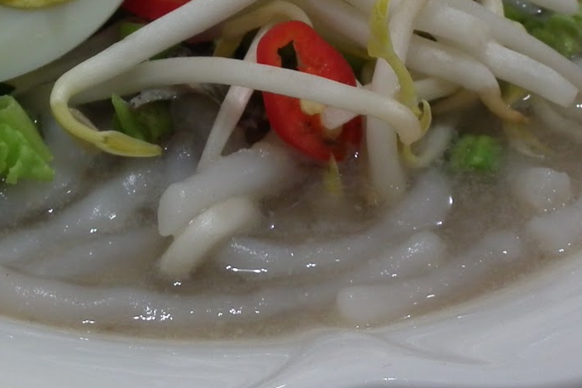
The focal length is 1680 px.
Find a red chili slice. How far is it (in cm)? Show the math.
Pixel: (292, 107)
Endpoints: (287, 21), (327, 160)
Size in pixels = √((327 − 287)² + (160 − 21)²) = 145 px
True size ≈ 2.3 cm
Distance from the camera = focal length × true size / size in pixels = 1680 × 2.3 / 145 = 26.6 cm
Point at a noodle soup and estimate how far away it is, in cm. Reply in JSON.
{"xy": [243, 64], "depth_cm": 26.3}
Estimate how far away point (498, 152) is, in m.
0.275
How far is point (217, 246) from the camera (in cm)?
25.7
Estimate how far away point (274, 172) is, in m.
0.265
